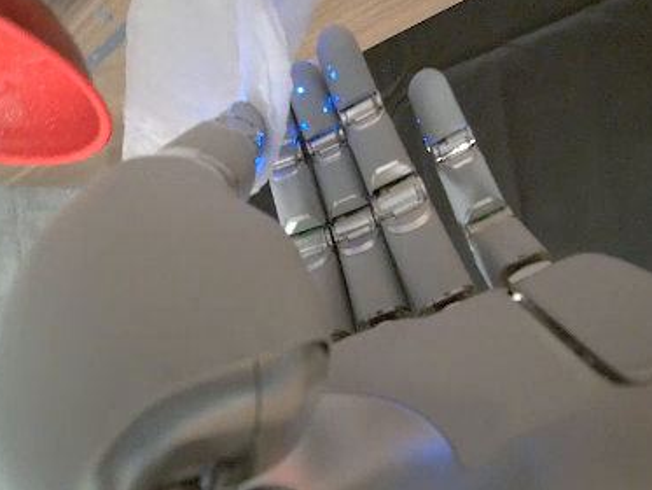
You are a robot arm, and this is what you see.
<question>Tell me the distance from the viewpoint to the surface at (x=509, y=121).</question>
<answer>around 0.438 meters</answer>
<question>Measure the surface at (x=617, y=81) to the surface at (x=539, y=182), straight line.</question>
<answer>around 0.112 meters</answer>
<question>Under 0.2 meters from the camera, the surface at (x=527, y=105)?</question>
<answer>no</answer>
